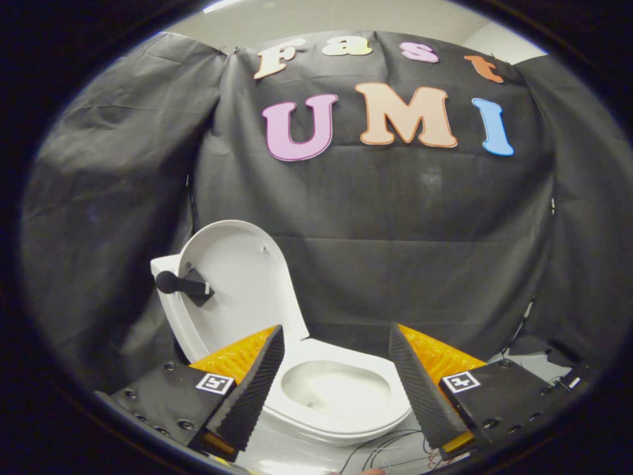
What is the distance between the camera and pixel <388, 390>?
0.329 m
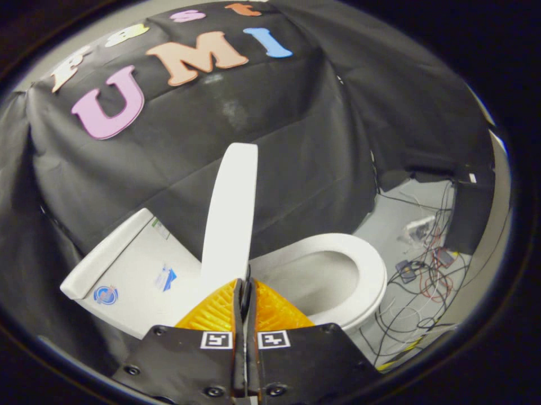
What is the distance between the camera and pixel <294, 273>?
0.442 m
